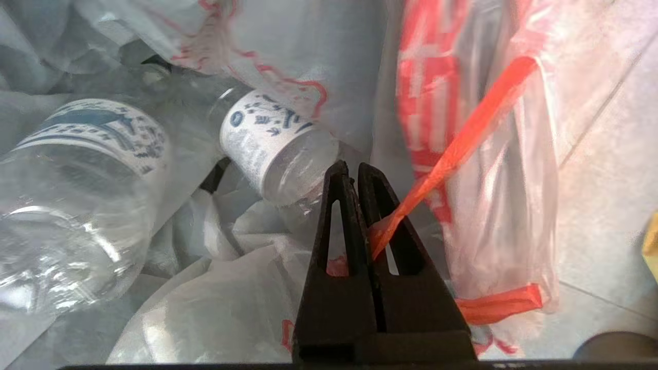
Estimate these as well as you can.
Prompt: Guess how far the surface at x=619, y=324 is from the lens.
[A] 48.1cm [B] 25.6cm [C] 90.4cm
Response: [A]

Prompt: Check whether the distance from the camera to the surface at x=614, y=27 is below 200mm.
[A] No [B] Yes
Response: [A]

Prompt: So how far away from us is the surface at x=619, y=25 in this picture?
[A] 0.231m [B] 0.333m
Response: [B]

